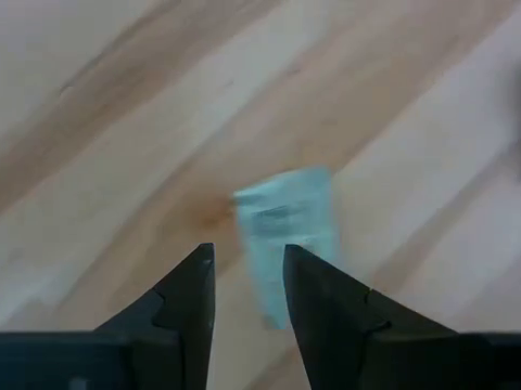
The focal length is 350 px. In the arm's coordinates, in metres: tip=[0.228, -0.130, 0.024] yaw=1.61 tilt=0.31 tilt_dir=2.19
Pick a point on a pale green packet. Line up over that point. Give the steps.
Pale green packet: pixel (284, 205)
Where the gripper would land: (230, 238)
Error right in the image ≈ 0.021 m
Error up in the image ≈ 0.011 m
Image right, in the arm's axes = (cos(yaw), sin(yaw)) = (cos(1.61), sin(1.61)) = (-0.039, 0.999)
Image up, in the arm's axes = (-sin(yaw), cos(yaw)) = (-0.999, -0.039)
Move = error right * image right + error up * image up = 0.021 * (-0.039, 0.999) + 0.011 * (-0.999, -0.039) = (-0.012, 0.021) m
Goal = tip + move = (0.228, -0.130) + (-0.012, 0.021) = (0.216, -0.109) m
Distance to move = sqrt((-0.012)^2 + 0.021^2) = 0.024 m
Lined up already (within 0.02 m)? 0.024 >= 0.02, so no
